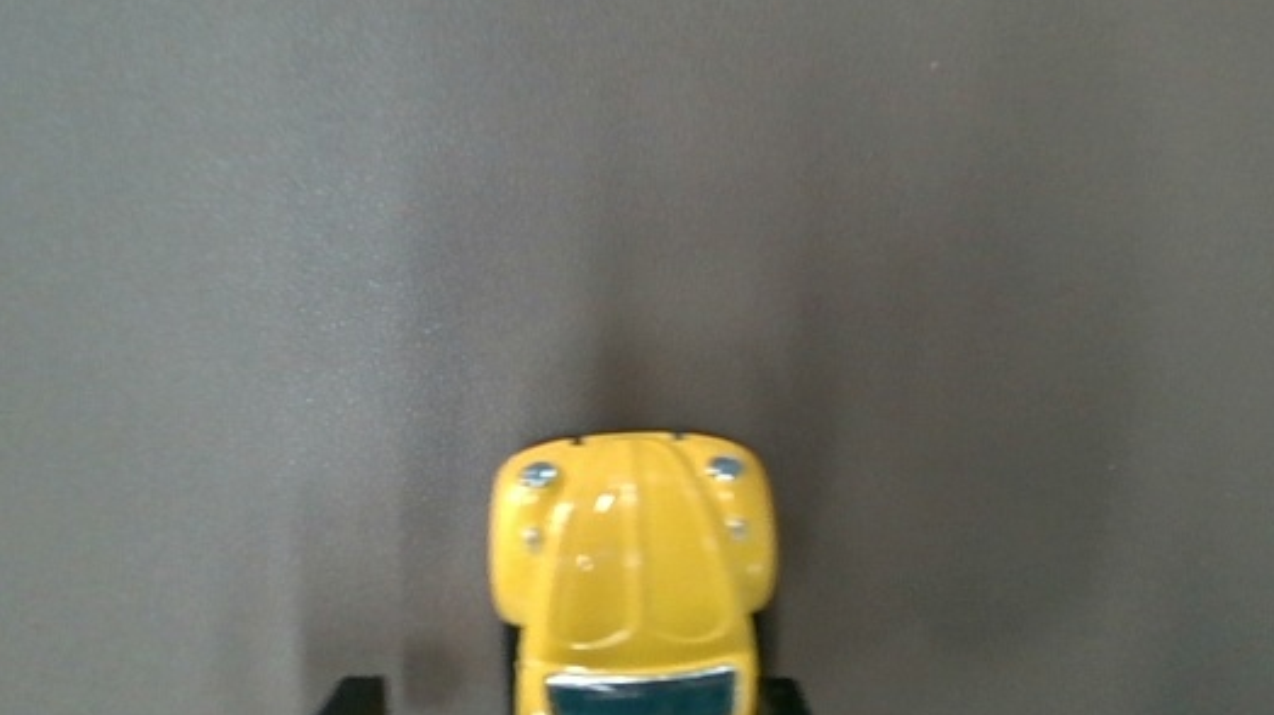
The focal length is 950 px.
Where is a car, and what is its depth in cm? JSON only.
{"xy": [630, 538], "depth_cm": 14.0}
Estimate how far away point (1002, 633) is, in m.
0.18
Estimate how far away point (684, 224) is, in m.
0.17
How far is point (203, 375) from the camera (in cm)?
16.7
